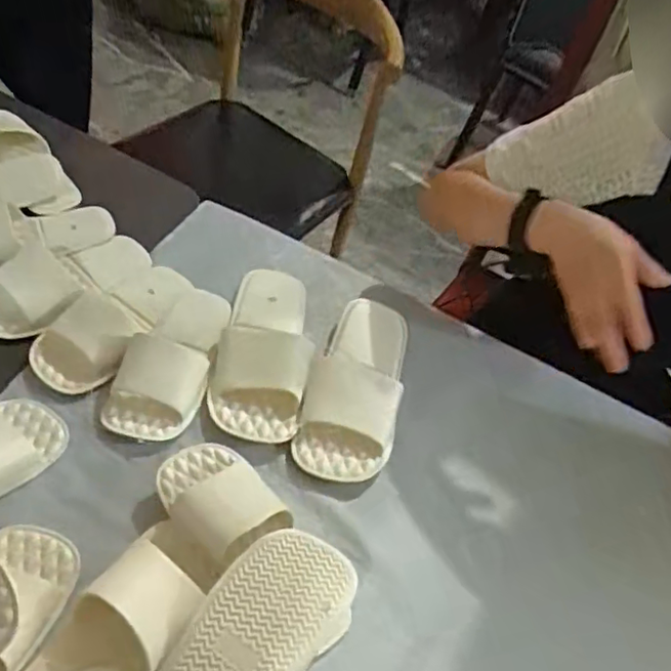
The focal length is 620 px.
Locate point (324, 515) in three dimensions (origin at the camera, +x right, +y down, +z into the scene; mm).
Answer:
(-14, 193, 635)

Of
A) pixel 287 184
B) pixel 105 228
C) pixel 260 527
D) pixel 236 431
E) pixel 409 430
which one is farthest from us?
pixel 287 184

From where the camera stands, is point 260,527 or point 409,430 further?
point 409,430

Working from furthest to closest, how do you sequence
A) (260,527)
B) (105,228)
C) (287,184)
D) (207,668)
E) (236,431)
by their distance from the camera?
1. (287,184)
2. (105,228)
3. (236,431)
4. (260,527)
5. (207,668)

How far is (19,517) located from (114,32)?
2042 millimetres

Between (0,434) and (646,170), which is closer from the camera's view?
(0,434)

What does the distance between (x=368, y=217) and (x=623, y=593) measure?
53.50 inches

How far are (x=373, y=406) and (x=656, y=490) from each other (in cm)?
32.3

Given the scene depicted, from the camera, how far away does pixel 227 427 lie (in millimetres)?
658

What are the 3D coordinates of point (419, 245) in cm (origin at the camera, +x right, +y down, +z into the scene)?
(23.0, -24.5, 186.4)

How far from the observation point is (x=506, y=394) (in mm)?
781

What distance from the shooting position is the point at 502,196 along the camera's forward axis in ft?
2.501

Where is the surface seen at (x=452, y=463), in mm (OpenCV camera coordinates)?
(129, 149, 701)

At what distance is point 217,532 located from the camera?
54.4cm

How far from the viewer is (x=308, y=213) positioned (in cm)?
129.8

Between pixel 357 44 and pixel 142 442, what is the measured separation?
192.1 centimetres

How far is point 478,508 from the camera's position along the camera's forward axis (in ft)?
2.226

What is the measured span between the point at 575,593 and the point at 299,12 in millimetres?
1933

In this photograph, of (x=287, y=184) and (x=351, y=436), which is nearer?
(x=351, y=436)

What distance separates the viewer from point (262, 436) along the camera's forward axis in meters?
0.656

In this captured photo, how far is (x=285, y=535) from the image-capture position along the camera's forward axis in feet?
1.799

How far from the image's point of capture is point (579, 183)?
750 millimetres

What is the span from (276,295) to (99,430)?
11.25 inches
